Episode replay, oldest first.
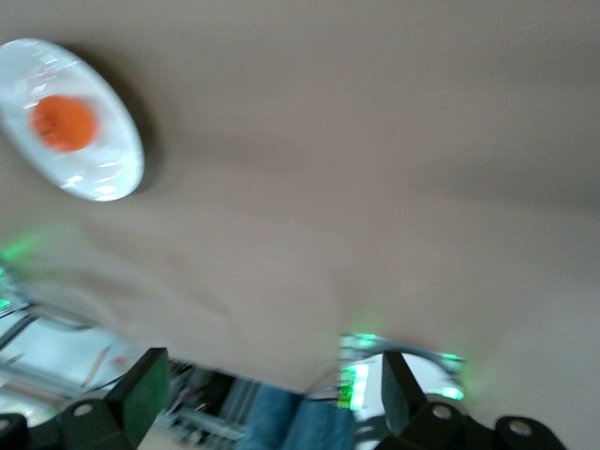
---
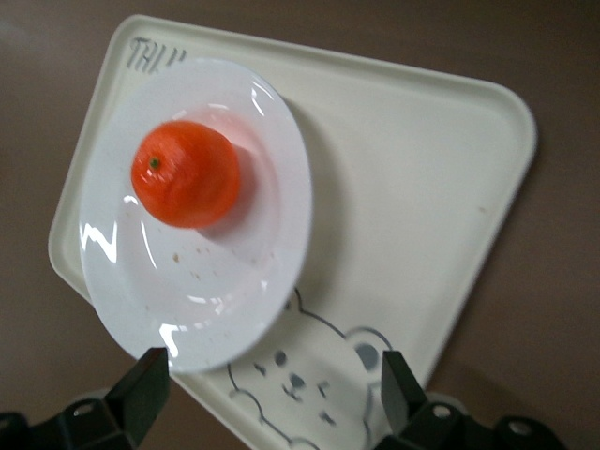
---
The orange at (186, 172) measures 7.1 cm across.
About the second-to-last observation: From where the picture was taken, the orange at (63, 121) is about 47.3 cm away.
